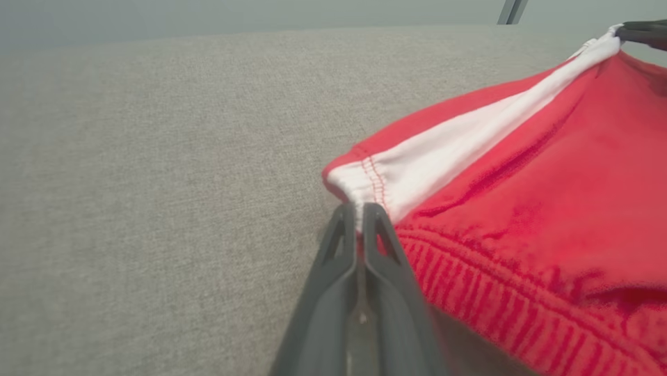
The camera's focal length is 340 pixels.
How far does the camera sit from the point at column 81, row 357?
Maybe 0.10m.
Camera-to-point at column 221, row 370 range?
Looks like 0.10m.
checking depth order, the point at column 328, row 58 or the point at column 328, row 140 nearer the camera?
The point at column 328, row 140 is closest.
How far back from the lens is the point at column 68, row 133?
0.17m from the camera.
How far away from the viewer does the point at column 121, row 29 sit?
0.51m from the camera.
Measure how far the point at column 81, row 357 and the point at column 328, row 140 are from each other.
Approximately 0.12m.
What is the distance between the camera and the point at column 34, row 209?
Maybe 0.13m.
how far the point at column 34, row 209 from the point at column 328, row 58
Roughly 0.19m in a straight line.
